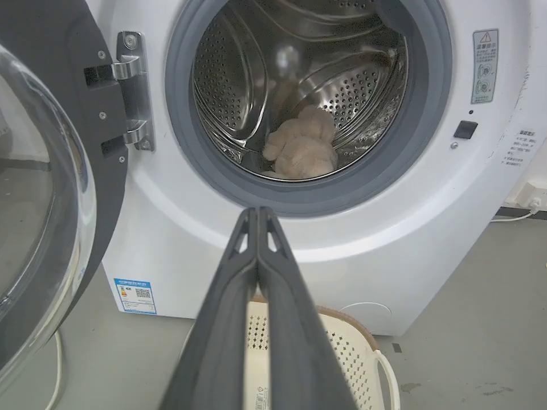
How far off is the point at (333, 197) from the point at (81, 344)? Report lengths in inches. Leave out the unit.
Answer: 22.2
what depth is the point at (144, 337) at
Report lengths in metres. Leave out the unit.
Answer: 0.562
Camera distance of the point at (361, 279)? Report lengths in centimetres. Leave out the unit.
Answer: 49.3
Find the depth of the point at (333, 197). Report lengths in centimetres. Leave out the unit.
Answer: 42.2
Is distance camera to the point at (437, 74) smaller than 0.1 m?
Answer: nope
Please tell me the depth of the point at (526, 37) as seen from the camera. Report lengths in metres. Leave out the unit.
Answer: 0.280
